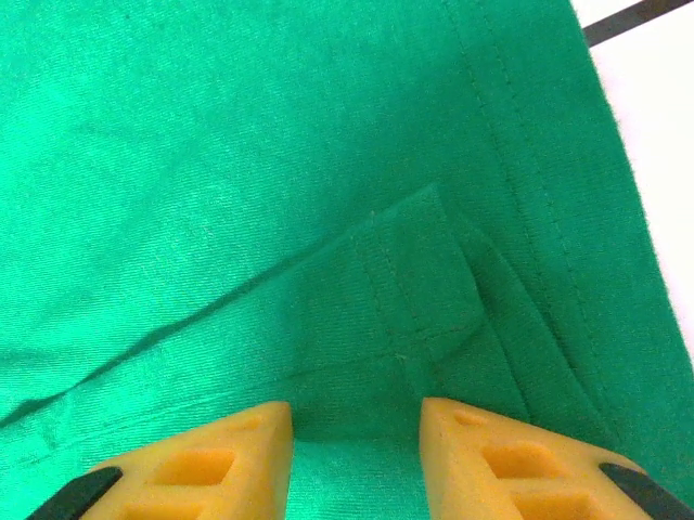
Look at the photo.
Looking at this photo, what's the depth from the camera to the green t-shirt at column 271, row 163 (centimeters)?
Roughly 9.9 cm from the viewpoint.
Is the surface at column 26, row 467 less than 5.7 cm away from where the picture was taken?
No.
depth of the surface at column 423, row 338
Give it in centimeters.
Approximately 8.8 cm.
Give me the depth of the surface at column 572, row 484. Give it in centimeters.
Roughly 5.8 cm.
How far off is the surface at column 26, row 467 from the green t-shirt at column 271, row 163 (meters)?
Looks like 0.124 m.
